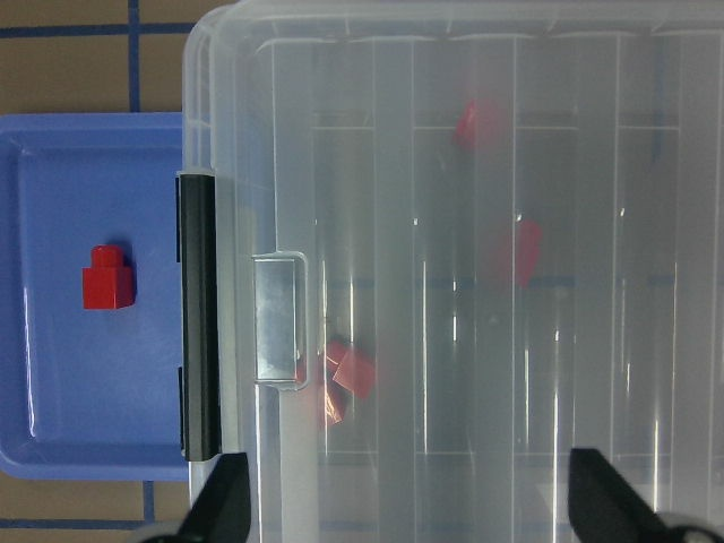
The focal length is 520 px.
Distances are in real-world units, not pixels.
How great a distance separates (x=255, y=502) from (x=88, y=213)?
0.304 metres

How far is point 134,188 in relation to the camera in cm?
48.9

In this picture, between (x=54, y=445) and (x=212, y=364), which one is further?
(x=54, y=445)

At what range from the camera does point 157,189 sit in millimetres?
489

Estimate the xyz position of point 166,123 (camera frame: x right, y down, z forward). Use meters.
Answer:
(-0.174, -0.132, 0.460)

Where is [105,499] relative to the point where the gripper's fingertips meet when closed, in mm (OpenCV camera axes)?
(-265, 163, 350)

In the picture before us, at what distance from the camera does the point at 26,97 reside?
48.7 cm

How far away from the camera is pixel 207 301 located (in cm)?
31.8

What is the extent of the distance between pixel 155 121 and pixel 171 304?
16.7cm

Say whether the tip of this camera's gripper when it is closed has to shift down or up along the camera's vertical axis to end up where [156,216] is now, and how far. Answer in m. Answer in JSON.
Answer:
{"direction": "up", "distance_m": 0.111}

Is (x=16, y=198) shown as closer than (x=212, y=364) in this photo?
No

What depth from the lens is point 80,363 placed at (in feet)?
1.644

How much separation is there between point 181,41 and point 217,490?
46.3cm

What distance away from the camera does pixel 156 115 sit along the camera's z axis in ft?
1.514

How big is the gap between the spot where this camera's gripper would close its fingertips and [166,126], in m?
0.400

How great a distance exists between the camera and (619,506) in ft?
0.379

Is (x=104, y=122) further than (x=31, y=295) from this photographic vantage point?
No

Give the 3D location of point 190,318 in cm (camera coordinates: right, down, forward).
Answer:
(-10.5, 2.7, 31.5)

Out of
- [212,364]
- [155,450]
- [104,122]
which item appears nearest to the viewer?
[212,364]

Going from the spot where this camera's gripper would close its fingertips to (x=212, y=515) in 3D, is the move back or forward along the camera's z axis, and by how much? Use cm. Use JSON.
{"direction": "back", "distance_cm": 4.6}

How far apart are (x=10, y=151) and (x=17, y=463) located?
288 mm

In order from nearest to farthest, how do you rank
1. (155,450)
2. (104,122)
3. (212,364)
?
(212,364)
(104,122)
(155,450)

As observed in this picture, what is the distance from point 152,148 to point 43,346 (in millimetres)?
217

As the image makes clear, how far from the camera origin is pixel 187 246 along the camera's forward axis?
31.2cm

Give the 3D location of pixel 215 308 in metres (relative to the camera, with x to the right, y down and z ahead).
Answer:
(-0.092, 0.021, 0.322)

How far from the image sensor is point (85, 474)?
0.485 meters

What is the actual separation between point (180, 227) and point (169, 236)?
192 mm
